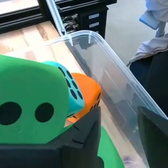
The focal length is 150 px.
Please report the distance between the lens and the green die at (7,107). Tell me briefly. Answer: The green die at (7,107) sits about 10.3 cm away.
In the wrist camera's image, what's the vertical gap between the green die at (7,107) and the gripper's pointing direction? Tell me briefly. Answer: Should be 0.6 cm up.
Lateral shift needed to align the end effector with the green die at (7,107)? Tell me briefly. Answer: 7.8 cm to the left to line up with the green die at (7,107).
